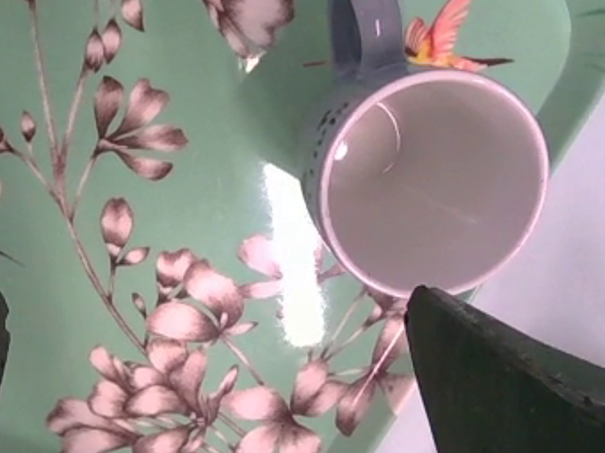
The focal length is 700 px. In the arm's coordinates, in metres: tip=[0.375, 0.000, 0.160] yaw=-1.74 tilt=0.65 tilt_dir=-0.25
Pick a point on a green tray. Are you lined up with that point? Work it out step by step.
Green tray: at (205, 379)
Spot straight below the gripper: (189, 181)
Offset right in the picture ~ 0.006 m
Offset up in the picture ~ -0.092 m
Picture right, in the arm's axes = (cos(yaw), sin(yaw)) = (cos(-1.74), sin(-1.74)) = (-0.168, -0.986)
Picture up, in the arm's axes = (-sin(yaw), cos(yaw)) = (0.986, -0.168)
Move = offset right * picture right + offset up * picture up = 0.006 * (-0.168, -0.986) + (-0.092) * (0.986, -0.168) = (-0.092, 0.010) m
Goal = tip + move = (0.375, 0.000) + (-0.092, 0.010) = (0.283, 0.010) m
Distance to move = sqrt((-0.092)**2 + 0.010**2) = 0.093 m
Lined up (within 0.02 m)? 0.093 >= 0.02, so no
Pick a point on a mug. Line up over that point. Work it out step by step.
Mug: at (426, 164)
Spot straight below the gripper: (189, 181)
Offset right in the picture ~ 0.088 m
Offset up in the picture ~ 0.010 m
Picture right, in the arm's axes = (cos(yaw), sin(yaw)) = (cos(-1.74), sin(-1.74)) = (-0.168, -0.986)
Picture up, in the arm's axes = (-sin(yaw), cos(yaw)) = (0.986, -0.168)
Move = offset right * picture right + offset up * picture up = 0.088 * (-0.168, -0.986) + 0.010 * (0.986, -0.168) = (-0.005, -0.088) m
Goal = tip + move = (0.375, 0.000) + (-0.005, -0.088) = (0.370, -0.088) m
Distance to move = sqrt((-0.005)**2 + (-0.088)**2) = 0.088 m
Lined up before moving (within 0.02 m)? 0.088 >= 0.02, so no
